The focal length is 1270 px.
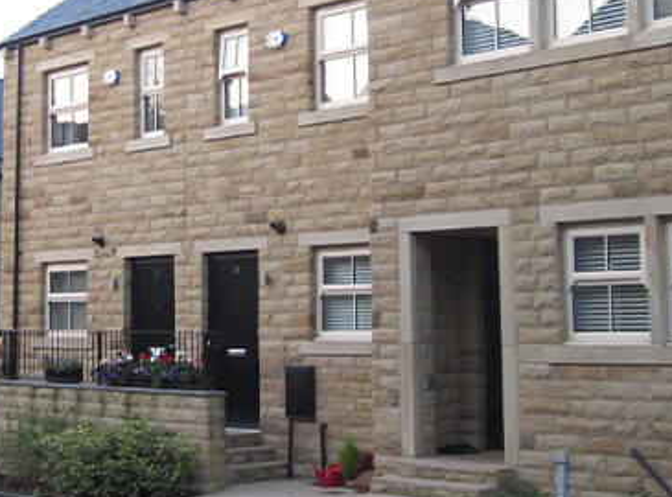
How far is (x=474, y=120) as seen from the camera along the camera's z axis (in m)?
13.2

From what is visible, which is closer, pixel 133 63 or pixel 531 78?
pixel 531 78

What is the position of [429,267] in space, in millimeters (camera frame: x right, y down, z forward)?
(976, 199, 13817)

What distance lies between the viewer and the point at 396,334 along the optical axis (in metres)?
13.7

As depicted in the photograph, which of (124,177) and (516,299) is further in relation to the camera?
(124,177)

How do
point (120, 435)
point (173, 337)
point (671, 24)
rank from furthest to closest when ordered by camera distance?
1. point (173, 337)
2. point (120, 435)
3. point (671, 24)

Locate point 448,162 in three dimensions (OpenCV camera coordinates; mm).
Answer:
(1134, -886, 13344)

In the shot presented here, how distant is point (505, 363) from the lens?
12808 millimetres

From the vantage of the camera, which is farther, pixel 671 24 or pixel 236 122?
pixel 236 122

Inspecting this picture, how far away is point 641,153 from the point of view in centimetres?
1208

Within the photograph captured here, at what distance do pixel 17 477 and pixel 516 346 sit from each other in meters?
7.23

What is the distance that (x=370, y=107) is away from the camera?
14.0 metres

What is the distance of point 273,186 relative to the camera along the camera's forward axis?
56.0 ft

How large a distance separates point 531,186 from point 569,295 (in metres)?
1.11

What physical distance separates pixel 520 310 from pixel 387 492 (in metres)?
2.30

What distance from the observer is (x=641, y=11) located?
12.3 metres

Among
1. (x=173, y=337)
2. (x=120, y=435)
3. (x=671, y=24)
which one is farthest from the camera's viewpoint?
(x=173, y=337)

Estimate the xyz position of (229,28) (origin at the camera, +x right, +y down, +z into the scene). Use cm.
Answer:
(-151, -312, 1788)

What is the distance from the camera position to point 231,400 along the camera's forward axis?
17.8 metres

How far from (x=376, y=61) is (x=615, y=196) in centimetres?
315

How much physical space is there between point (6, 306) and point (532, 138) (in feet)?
35.4

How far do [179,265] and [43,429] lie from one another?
10.2 ft

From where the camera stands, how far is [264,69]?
17319mm
